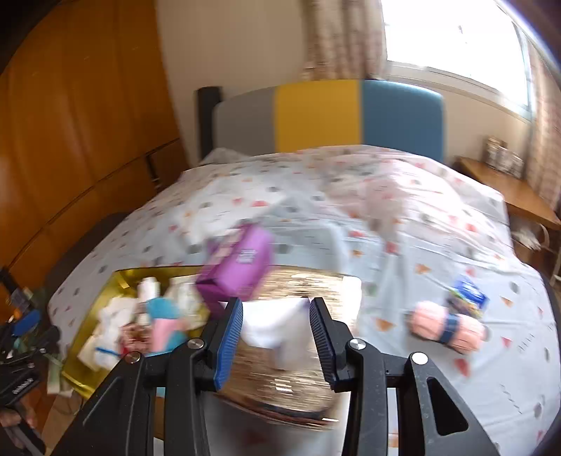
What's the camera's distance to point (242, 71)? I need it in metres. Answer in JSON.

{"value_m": 0.942}

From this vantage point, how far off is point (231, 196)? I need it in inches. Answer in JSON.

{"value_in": 23.4}

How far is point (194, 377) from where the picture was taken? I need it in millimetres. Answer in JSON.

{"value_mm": 61}

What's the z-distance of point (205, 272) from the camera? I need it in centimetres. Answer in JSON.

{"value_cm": 22.4}

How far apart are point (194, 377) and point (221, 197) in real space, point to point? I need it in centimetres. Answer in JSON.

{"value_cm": 58.0}

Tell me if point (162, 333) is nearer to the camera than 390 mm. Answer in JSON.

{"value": true}

